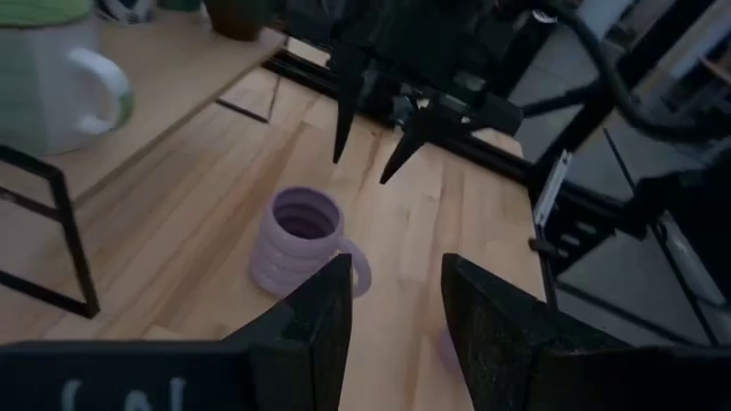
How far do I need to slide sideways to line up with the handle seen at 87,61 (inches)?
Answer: Around 7.2 inches to the left.
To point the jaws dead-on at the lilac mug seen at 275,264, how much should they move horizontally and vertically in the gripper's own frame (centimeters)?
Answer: Move 10.6 centimeters to the left and 12.9 centimeters down.
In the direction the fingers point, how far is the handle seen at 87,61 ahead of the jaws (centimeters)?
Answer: 14.6 centimeters ahead.
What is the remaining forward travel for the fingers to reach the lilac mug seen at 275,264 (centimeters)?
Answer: 24.3 centimeters more.
